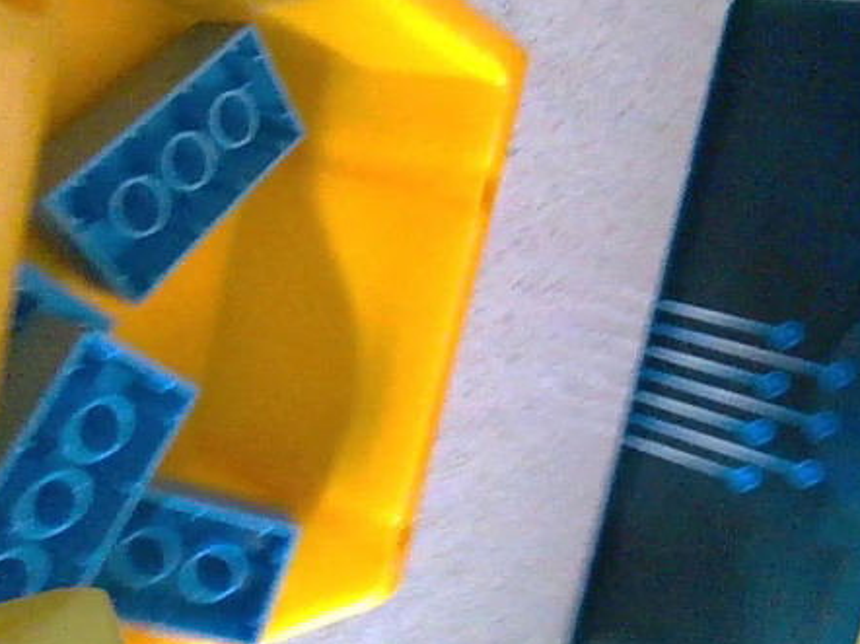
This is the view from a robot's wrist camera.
Prompt: Turned upside down, would this picture show the blue lego brick seen at [144, 174] on the gripper's left?
Response: no

Prompt: For the blue lego brick seen at [144, 174] to be deleted by the crop, which half of the frame should be trimmed off, right or left?
Response: left

